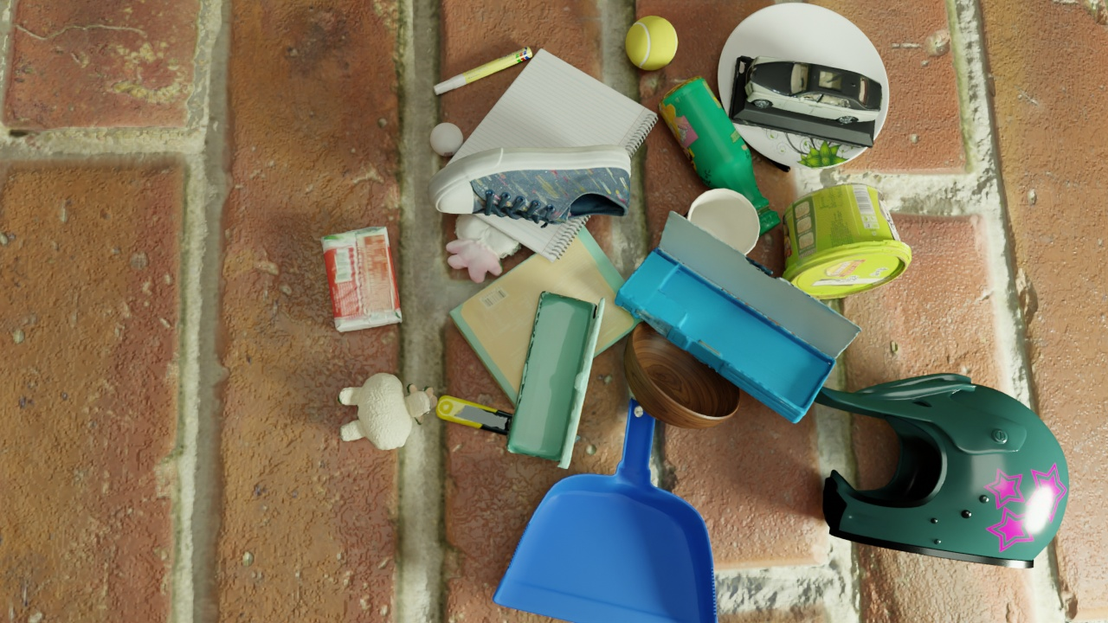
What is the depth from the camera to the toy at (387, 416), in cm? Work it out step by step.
Edge pixels: (338, 399), (437, 399)
Actual size across the view ≈ 11.1 cm
Size in the image = 437 - 338 = 99 px
Focal length ≈ 790 px
Depth = focal length * actual size / size in the image = 790 * 11.1 / 99 = 88.6 cm
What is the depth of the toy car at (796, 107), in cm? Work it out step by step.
Edge pixels: (732, 81), (880, 111)
Actual size across the view ≈ 18.7 cm
Size in the image = sqrt((880 - 732)^2 + (111 - 81)^2) = 151 px
Depth = focal length * actual size / size in the image = 790 * 18.7 / 151 = 97.8 cm
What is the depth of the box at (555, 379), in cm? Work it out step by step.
Edge pixels: (573, 298), (536, 456)
Actual size across the view ≈ 17.7 cm
Size in the image = sqrt((573 - 536)^2 + (456 - 298)^2) = 162 px
Depth = focal length * actual size / size in the image = 790 * 17.7 / 162 = 86.3 cm
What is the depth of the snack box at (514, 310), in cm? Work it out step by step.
Edge pixels: (482, 362), (617, 270)
Actual size across the view ≈ 19.3 cm
Size in the image = sqrt((617 - 482)^2 + (362 - 270)^2) = 163 px
Depth = focal length * actual size / size in the image = 790 * 19.3 / 163 = 93.5 cm
